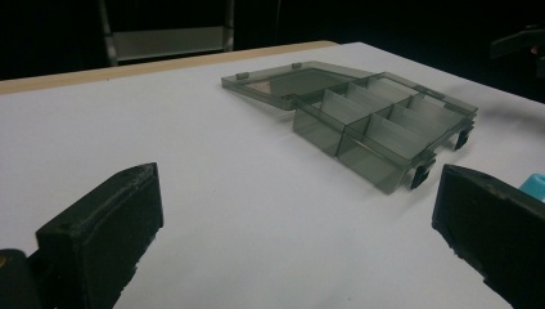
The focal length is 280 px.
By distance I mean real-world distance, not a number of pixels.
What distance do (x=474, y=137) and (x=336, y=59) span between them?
288 mm

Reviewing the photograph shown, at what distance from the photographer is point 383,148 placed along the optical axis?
240 mm

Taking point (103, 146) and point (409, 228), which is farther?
point (103, 146)

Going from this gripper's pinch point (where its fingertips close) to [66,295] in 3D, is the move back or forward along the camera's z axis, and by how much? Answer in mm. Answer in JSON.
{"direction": "back", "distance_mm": 58}

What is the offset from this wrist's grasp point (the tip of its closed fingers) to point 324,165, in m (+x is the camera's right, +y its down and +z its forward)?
(0.042, 0.003, 0.163)

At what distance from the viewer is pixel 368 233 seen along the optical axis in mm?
215

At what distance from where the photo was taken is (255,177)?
251mm

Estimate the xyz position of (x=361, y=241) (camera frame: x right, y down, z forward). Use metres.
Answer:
(0.067, 0.065, 0.208)

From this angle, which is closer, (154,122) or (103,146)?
(103,146)

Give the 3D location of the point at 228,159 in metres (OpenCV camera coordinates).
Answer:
(-0.042, 0.004, 0.266)

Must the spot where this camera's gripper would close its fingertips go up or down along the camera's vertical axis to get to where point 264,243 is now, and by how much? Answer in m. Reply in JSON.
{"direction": "down", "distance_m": 0.055}

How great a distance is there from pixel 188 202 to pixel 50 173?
0.384ft

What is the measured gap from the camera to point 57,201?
20.3 cm

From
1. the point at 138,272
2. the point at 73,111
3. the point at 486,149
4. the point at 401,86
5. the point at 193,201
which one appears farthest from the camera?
the point at 401,86

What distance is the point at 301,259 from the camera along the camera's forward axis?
0.621 feet

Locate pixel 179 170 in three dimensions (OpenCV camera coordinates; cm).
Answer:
(-8.2, 1.4, 24.5)

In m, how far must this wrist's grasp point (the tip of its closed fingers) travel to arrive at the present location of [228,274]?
0.10

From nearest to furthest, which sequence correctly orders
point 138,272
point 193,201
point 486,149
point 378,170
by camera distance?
point 138,272 → point 193,201 → point 378,170 → point 486,149

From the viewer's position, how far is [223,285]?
0.555ft

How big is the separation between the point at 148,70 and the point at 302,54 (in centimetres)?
29.4

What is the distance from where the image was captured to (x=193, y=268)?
0.17 metres

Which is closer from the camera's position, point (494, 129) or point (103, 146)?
point (103, 146)

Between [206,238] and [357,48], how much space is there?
59.4cm

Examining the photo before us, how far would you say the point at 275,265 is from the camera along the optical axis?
184 mm

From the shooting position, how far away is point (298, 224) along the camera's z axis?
0.21m

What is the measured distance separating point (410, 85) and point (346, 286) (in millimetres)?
314

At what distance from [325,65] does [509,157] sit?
12.00 inches
